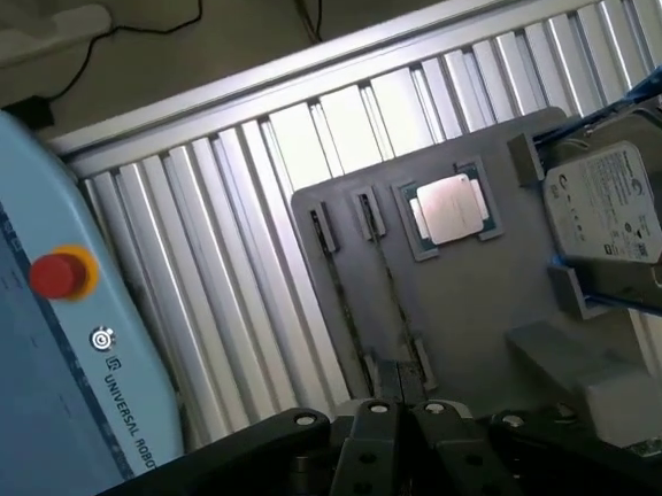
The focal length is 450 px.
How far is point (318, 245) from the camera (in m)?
0.303
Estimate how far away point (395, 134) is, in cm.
33.2
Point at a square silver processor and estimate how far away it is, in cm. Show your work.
Location: (448, 207)
Endpoints: (415, 219), (484, 198)
Size in the image = sqrt((484 - 415)**2 + (219 - 198)**2) = 72 px
Actual size ~ 4.9 cm
Distance = focal length * actual size / size in the image = 450 * 4.9 / 72 = 30.6 cm
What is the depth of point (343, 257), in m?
0.329
